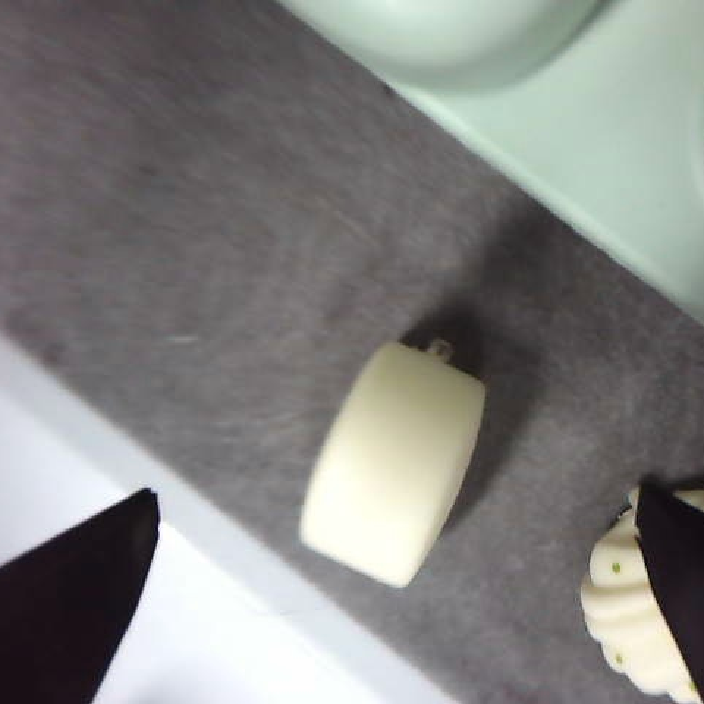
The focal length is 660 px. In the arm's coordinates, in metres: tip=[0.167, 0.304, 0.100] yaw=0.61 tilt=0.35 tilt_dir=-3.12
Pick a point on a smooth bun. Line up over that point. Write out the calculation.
Smooth bun: at (396, 461)
Going straight down, the gripper lands at: (448, 442)
Error right in the picture ≈ -0.012 m
Error up in the picture ≈ -0.005 m
Picture right, in the arm's axes = (cos(yaw), sin(yaw)) = (cos(0.61), sin(0.61)) = (0.820, 0.573)
Picture up, in the arm's axes = (-sin(yaw), cos(yaw)) = (-0.573, 0.820)
Move = error right × picture right + error up × picture up = -0.012 × (0.820, 0.573) + (-0.005) × (-0.573, 0.820) = (-0.007, -0.011) m
Goal = tip + move = (0.167, 0.304) + (-0.007, -0.011) = (0.160, 0.293) m
Distance to move = √((-0.007)² + (-0.011)²) = 0.013 m
Lined up before moving (within 0.02 m)? 0.013 < 0.02, so yes
